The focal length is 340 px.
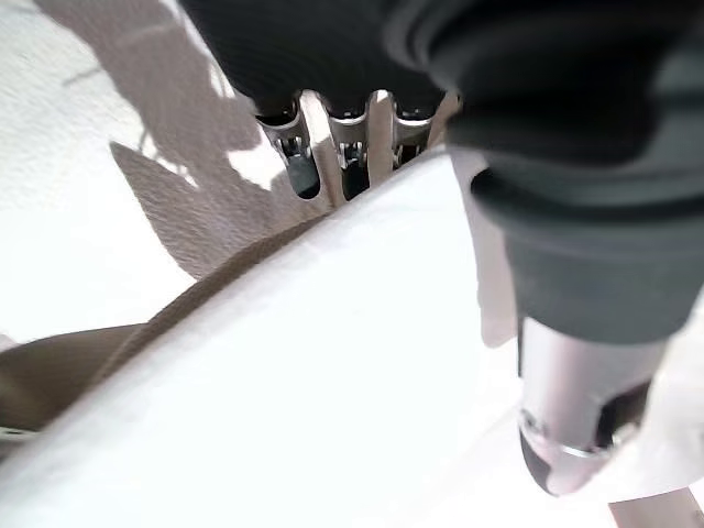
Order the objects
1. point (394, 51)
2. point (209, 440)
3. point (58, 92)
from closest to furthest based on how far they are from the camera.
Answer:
point (394, 51)
point (209, 440)
point (58, 92)

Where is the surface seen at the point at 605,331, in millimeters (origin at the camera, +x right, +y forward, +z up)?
(45, 63, -9)

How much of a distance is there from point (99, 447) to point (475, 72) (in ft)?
0.356

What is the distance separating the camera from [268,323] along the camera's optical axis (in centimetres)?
8.6

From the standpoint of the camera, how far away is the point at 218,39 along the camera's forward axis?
7.9cm

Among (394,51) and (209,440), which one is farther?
(209,440)

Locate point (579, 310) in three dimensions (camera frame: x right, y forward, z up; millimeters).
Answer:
(40, 63, -5)

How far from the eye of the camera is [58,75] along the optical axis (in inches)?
12.75

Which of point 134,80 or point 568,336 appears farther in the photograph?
point 134,80

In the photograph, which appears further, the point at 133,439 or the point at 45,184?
the point at 45,184

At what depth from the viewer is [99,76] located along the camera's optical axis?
0.333 meters

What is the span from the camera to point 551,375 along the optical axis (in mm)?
74

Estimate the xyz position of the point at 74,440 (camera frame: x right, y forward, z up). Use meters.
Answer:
(-0.066, 0.080, -0.037)

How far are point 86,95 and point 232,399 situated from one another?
0.404m

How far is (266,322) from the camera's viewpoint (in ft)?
0.281

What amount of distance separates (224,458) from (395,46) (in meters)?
0.097

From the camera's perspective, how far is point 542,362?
7.4cm

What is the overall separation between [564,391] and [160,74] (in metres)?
0.431

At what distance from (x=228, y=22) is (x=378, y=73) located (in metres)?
0.033

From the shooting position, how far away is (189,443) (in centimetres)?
8.3

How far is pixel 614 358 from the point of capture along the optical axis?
0.217 feet

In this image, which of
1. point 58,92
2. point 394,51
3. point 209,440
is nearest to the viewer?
point 394,51

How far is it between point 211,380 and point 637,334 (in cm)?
9.0
